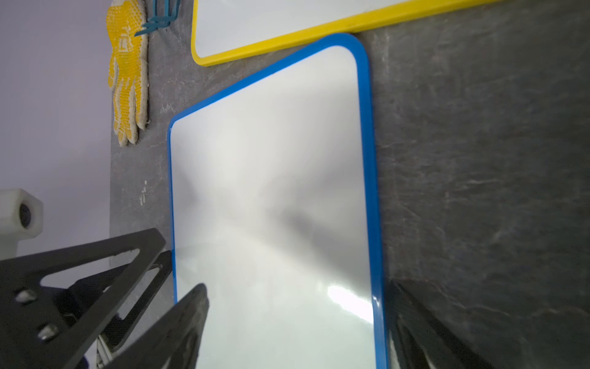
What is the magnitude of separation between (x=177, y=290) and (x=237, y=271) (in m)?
0.105

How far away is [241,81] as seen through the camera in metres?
0.150

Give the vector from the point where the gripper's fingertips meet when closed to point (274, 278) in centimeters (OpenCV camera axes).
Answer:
(-1.5, 1.0, 4.1)

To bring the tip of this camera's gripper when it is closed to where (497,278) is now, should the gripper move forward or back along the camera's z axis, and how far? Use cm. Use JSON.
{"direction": "back", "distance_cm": 2.0}

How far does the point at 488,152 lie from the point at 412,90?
0.118 feet

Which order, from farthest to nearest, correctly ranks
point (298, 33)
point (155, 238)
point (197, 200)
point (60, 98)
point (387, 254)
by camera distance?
point (60, 98)
point (197, 200)
point (155, 238)
point (298, 33)
point (387, 254)

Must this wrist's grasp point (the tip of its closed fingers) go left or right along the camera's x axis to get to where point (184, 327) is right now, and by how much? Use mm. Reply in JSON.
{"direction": "left", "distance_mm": 44}

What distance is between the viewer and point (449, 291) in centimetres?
8.3

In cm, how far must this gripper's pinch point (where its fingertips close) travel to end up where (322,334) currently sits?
4.0

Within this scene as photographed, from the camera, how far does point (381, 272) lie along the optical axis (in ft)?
0.317

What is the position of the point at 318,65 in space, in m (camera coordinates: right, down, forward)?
(0.012, -0.058, 0.114)

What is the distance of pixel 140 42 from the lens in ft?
0.801

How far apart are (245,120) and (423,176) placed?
116mm

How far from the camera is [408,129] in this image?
3.55 inches

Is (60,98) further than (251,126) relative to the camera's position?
Yes

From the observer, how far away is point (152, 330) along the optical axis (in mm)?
69

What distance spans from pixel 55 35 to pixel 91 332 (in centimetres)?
43.3

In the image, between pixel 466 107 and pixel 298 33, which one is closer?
pixel 466 107

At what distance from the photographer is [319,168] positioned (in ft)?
0.379

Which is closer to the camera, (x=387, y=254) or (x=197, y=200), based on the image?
(x=387, y=254)

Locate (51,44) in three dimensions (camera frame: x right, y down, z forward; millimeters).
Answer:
(-371, -190, 312)

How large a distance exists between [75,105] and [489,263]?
0.529m

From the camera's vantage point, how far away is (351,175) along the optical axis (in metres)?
0.105

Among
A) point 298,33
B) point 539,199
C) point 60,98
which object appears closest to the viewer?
point 539,199

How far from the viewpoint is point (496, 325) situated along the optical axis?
7.5cm

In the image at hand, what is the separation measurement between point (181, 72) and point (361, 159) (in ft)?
0.645

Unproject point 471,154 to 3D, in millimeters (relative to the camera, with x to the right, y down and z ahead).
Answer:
(67, -9, 78)
